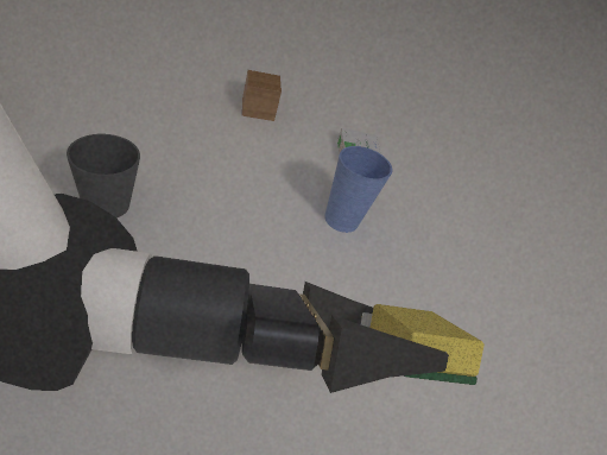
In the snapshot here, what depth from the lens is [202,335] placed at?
0.326 metres

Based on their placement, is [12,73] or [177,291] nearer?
[177,291]

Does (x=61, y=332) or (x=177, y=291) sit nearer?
(x=61, y=332)

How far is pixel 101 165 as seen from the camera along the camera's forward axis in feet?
2.063

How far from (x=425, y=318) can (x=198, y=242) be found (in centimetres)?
33.9

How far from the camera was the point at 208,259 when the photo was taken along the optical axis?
0.612 m

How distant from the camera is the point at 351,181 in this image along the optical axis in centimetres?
64.8

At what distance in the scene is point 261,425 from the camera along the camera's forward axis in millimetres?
474

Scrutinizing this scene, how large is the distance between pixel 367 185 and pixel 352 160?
0.070 metres

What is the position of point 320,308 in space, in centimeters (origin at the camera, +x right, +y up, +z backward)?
(1.4, -7.1, -42.0)

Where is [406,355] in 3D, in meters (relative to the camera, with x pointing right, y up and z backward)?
(0.070, -0.088, -0.329)

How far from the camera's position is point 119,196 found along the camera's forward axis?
0.592 m

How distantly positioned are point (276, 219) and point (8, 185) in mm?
442

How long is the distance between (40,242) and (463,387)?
0.485 meters

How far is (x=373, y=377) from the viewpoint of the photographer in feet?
1.047

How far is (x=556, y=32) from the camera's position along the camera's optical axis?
182.5cm
